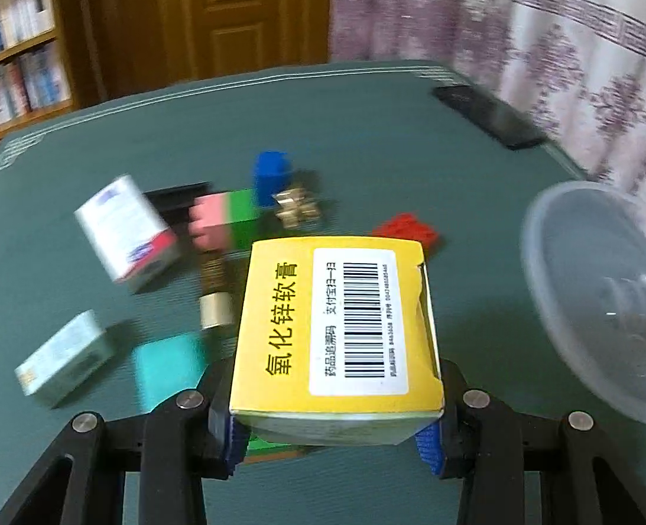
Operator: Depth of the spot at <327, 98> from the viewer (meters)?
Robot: 0.433 m or so.
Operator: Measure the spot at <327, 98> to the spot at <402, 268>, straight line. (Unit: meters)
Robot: Roughly 0.403 m.
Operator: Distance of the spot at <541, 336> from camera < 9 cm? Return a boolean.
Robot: false
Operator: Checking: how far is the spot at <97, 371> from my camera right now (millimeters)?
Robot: The depth is 192 mm.
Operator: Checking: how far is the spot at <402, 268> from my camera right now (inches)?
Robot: Approximately 3.5 in.
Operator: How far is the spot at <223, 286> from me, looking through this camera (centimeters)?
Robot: 22.0 cm.
